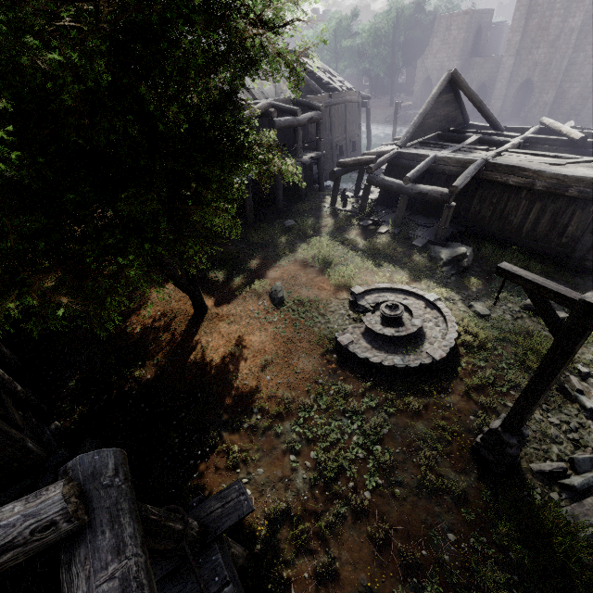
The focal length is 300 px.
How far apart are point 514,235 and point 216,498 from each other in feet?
51.8

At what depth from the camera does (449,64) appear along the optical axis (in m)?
37.2

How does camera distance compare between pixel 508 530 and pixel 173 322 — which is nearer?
pixel 508 530

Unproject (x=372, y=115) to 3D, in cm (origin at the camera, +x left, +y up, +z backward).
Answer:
(-1180, 2831, -4634)

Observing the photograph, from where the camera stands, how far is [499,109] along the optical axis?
116ft

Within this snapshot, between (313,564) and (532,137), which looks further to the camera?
(532,137)

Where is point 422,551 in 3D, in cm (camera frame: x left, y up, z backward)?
(-249, -502, -584)

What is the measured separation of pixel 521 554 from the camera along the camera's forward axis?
554 centimetres

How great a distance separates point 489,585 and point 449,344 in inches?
214

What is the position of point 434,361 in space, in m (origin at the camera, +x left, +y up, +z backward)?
(-4.07, -1.93, -8.77)

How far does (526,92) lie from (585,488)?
44227mm

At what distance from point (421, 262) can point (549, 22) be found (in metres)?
35.8

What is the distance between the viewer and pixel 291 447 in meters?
7.52

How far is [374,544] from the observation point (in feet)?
19.6

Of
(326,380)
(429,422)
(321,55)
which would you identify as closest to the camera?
(429,422)

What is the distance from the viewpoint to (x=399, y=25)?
135 ft

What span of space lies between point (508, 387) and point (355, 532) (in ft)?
19.1

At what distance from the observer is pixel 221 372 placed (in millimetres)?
9438

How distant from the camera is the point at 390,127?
42.3 metres

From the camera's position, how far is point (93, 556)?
88.1 inches

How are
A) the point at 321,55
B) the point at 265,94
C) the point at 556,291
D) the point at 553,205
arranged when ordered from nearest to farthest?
the point at 556,291 → the point at 553,205 → the point at 265,94 → the point at 321,55

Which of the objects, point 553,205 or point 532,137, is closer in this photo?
point 553,205

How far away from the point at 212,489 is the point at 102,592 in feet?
17.7
